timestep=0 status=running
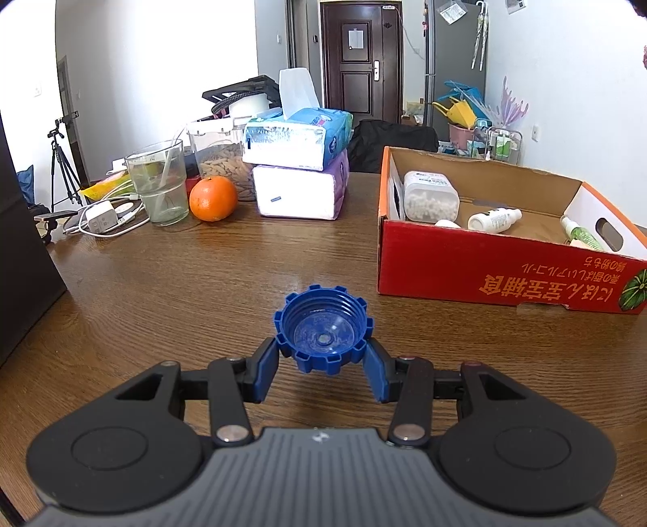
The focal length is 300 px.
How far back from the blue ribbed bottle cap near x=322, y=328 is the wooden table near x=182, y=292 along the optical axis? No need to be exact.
approximately 0.11 m
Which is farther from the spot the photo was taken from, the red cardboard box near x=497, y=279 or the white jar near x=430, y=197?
the white jar
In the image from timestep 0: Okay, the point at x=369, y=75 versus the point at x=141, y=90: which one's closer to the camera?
the point at x=141, y=90
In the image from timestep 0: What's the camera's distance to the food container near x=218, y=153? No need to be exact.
approximately 0.39 m
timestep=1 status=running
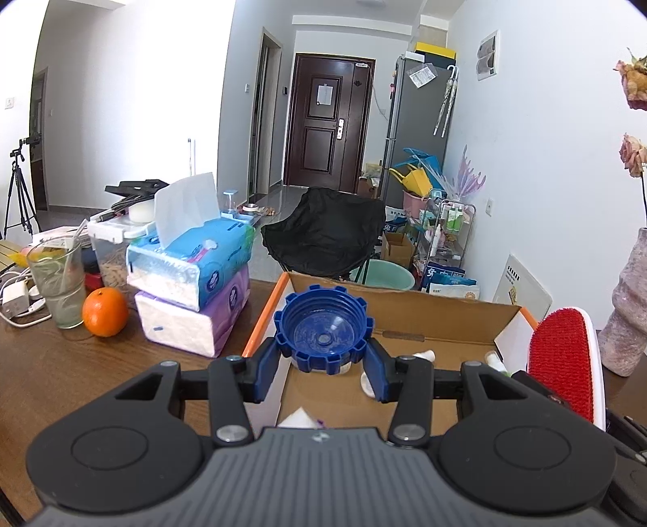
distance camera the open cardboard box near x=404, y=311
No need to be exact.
approximately 0.37 m
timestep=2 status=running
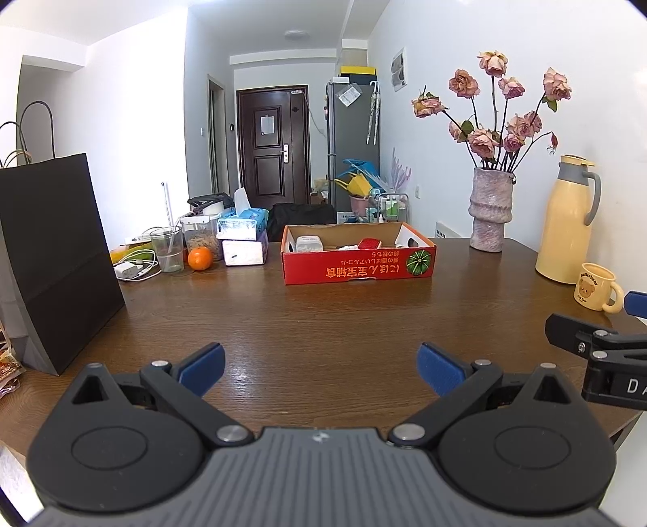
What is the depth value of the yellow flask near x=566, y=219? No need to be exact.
approximately 0.54 m
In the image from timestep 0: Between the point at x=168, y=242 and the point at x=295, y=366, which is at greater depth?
the point at x=168, y=242
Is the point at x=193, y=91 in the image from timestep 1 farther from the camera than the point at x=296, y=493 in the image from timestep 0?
yes
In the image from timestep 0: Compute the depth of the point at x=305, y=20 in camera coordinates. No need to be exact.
approximately 2.90 m
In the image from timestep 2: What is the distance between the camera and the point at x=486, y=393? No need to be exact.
approximately 0.07 m
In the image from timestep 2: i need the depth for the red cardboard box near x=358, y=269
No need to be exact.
approximately 0.63 m
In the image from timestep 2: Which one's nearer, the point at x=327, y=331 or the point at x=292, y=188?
the point at x=327, y=331
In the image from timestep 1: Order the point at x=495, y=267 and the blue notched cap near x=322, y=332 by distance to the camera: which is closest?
the blue notched cap near x=322, y=332
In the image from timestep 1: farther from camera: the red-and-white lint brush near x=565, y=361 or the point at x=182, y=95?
the point at x=182, y=95
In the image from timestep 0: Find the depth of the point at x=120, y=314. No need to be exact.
approximately 0.24 m
